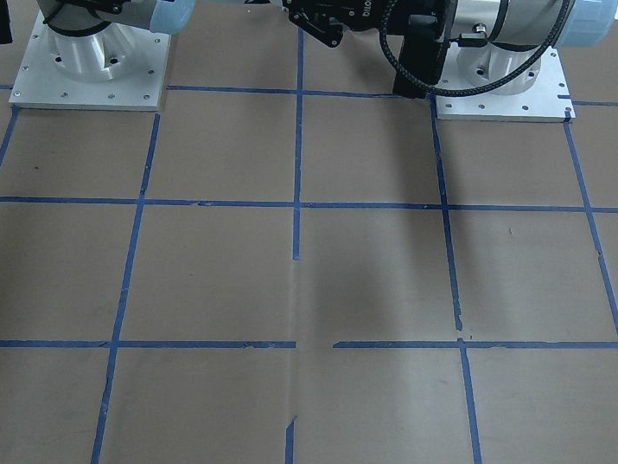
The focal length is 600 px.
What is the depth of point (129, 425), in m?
0.790
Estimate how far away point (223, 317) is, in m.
0.868
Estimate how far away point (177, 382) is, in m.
0.820
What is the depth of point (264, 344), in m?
0.852
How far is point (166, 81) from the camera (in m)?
1.087
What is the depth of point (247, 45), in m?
1.146
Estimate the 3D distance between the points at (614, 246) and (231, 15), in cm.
82.6
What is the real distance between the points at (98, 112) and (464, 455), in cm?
81.7
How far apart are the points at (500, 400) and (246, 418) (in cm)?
34.6
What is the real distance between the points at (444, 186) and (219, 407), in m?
0.501
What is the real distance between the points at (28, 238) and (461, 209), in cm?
68.1
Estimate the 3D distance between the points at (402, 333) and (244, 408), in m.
0.245
